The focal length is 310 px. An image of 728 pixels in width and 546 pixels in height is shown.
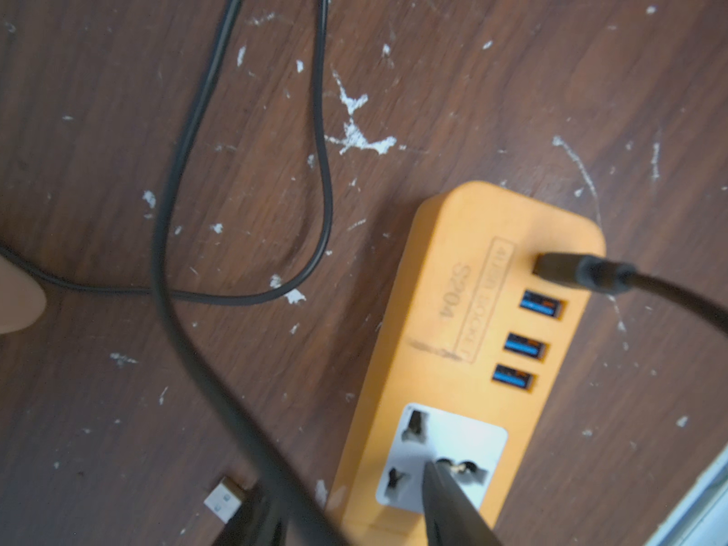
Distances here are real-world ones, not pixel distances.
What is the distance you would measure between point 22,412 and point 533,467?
21.5cm

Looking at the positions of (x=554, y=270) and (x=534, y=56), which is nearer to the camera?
(x=554, y=270)

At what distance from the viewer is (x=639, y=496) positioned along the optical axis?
5.34 inches

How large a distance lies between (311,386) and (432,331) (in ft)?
0.192

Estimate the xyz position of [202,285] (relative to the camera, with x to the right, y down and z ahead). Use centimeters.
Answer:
(-6.4, 0.5, 11.8)

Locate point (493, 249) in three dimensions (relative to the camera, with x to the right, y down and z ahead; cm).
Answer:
(3.7, -0.6, 9.0)

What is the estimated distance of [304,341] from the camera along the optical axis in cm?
12.1

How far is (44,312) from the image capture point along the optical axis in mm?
115

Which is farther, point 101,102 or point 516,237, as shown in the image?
point 101,102

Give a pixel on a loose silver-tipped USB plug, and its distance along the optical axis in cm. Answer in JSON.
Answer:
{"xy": [225, 498], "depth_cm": 12.0}

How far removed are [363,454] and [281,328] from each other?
0.054 metres

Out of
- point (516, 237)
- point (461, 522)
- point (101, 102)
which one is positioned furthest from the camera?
point (101, 102)

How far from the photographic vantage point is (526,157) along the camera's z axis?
0.403 feet

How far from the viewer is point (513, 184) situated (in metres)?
0.123

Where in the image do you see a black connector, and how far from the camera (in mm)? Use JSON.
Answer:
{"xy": [578, 272], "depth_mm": 77}

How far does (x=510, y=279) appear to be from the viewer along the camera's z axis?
0.091m

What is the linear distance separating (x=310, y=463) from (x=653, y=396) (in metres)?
0.148

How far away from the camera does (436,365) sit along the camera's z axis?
91mm

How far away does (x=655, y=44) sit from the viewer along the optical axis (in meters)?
0.124
